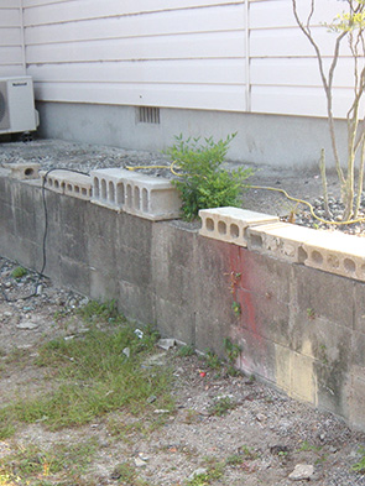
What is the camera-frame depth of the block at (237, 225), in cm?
438.1
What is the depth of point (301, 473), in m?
3.25
